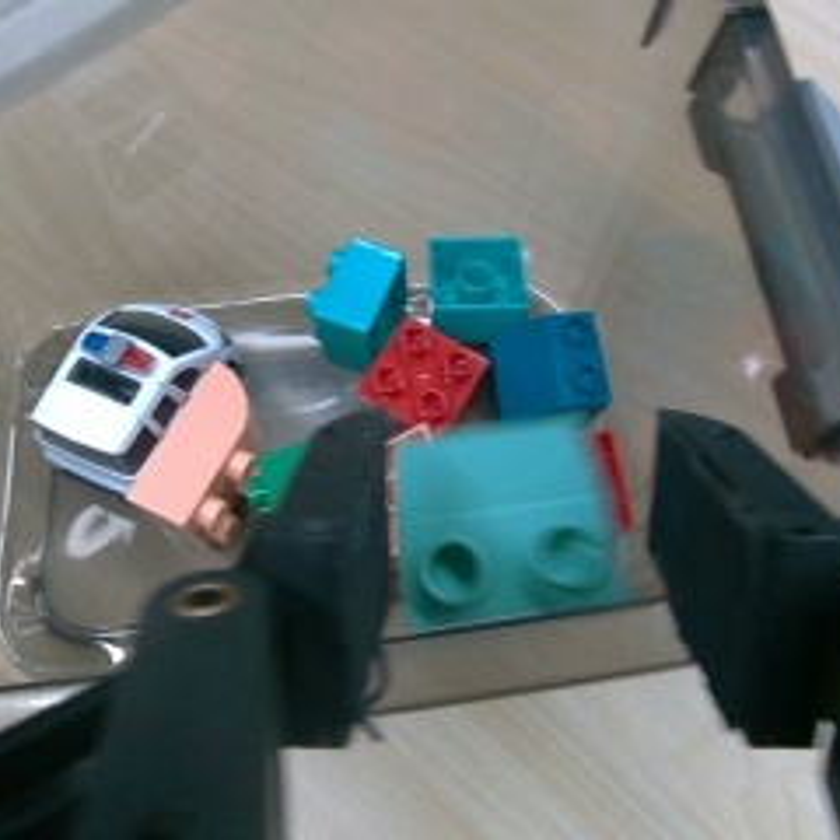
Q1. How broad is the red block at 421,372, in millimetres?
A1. Roughly 32 millimetres.

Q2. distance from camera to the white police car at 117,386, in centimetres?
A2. Roughly 21.6 centimetres.

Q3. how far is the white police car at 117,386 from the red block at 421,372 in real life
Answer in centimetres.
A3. Roughly 9.0 centimetres.

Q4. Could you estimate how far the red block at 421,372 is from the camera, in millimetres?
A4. Roughly 243 millimetres.

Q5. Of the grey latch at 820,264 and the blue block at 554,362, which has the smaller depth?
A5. The grey latch.

